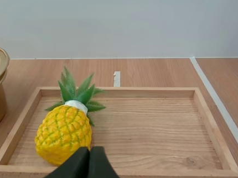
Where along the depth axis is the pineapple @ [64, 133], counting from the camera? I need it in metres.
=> 0.206
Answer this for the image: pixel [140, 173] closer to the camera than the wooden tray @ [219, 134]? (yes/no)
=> Yes.
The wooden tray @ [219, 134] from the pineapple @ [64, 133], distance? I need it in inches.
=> 7.2
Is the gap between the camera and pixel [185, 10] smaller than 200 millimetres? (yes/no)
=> No.
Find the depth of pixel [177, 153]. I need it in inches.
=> 9.9
